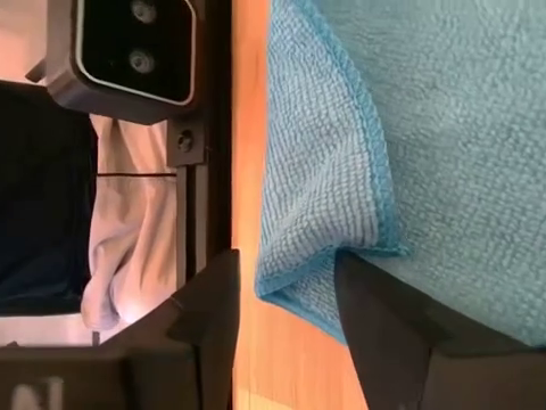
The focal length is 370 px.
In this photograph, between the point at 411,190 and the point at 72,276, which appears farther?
the point at 72,276

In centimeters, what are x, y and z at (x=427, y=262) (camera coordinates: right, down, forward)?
(4.1, 1.5, 10.0)

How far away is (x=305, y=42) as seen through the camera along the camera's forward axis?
0.117 m

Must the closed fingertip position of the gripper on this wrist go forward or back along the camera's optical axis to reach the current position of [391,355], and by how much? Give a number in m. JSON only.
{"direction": "back", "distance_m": 0.037}

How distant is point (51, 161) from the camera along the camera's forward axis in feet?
1.734

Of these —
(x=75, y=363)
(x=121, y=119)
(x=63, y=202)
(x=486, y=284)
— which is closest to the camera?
(x=75, y=363)

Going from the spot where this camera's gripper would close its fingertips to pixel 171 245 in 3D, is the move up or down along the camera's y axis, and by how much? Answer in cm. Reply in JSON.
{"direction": "down", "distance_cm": 3.9}

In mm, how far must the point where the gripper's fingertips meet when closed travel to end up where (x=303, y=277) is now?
12

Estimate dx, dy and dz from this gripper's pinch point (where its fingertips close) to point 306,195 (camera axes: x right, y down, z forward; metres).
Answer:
(0.004, -0.021, 0.004)

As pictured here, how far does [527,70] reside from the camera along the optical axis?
0.088 meters

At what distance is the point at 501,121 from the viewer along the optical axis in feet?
0.297

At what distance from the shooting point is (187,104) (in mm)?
136

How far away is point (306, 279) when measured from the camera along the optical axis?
120mm

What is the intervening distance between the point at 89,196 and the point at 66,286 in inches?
6.49

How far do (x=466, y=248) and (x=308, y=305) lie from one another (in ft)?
0.163

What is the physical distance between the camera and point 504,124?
0.090 meters

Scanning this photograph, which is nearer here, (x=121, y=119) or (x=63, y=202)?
(x=121, y=119)

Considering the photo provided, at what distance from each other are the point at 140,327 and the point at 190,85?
10.1 centimetres

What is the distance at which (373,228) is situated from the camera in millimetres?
100

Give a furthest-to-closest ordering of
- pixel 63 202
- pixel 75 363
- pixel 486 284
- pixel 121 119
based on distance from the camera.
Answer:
pixel 63 202 → pixel 121 119 → pixel 486 284 → pixel 75 363

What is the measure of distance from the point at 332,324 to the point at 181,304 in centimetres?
6.1

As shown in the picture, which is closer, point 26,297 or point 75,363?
point 75,363

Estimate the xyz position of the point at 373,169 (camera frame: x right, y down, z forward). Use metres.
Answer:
(0.027, -0.010, 0.099)

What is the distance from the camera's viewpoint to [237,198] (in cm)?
14.5

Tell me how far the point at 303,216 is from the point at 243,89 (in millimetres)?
63

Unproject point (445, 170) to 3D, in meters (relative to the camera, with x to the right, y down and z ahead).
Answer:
(0.045, -0.009, 0.098)

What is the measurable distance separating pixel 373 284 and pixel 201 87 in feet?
0.327
